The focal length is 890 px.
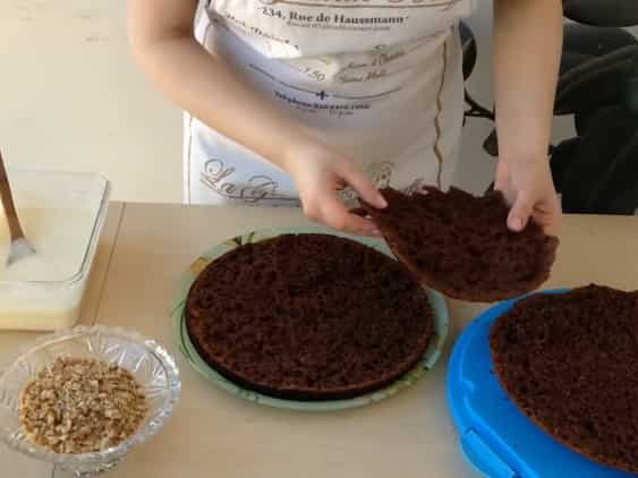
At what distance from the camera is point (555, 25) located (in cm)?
110

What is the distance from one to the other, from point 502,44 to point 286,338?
485 millimetres

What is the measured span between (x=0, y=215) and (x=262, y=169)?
13.5 inches

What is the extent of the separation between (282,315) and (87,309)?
0.22m

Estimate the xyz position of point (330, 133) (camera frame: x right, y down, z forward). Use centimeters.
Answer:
(1, -14, 115)

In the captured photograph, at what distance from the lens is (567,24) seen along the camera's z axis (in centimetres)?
156

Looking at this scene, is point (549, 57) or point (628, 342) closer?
point (628, 342)

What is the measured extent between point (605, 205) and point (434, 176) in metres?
0.32

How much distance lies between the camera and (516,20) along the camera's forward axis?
1.11m

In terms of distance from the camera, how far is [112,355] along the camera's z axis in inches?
35.0

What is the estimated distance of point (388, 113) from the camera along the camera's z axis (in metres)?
1.17

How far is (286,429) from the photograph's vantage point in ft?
2.77

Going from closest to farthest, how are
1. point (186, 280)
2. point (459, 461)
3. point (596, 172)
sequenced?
1. point (459, 461)
2. point (186, 280)
3. point (596, 172)

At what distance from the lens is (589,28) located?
1.53 metres

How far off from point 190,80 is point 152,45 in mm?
61

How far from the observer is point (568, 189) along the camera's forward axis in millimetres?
1456

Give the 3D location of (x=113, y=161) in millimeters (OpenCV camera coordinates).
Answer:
(-399, -151, 1728)

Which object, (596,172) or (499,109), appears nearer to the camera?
(499,109)

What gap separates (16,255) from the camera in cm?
97

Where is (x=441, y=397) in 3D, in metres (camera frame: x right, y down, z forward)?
(0.12, 0.16, 0.90)

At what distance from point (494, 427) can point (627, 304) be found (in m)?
0.24

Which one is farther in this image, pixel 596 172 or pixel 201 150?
pixel 596 172

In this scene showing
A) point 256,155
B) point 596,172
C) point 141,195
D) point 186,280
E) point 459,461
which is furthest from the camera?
point 141,195
